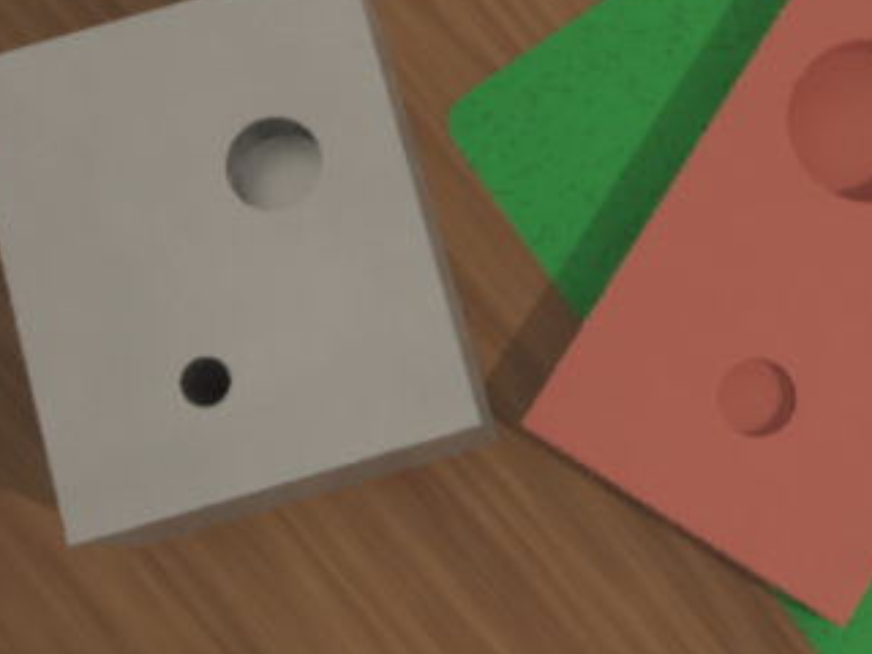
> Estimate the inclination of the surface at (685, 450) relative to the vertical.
90 degrees
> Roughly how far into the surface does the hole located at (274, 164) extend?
16 mm
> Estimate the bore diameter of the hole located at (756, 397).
20 mm
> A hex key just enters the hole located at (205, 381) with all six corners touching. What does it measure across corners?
11 mm
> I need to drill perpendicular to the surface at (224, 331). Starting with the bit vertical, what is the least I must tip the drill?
0 degrees
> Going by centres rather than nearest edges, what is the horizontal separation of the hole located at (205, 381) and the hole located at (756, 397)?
127 mm
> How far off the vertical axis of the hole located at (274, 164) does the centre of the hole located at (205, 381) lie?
52 mm
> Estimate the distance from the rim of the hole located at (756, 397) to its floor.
4 mm
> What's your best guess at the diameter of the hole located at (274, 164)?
22 mm
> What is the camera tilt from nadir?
9 degrees
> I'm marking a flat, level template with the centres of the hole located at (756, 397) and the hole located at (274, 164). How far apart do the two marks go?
124 mm
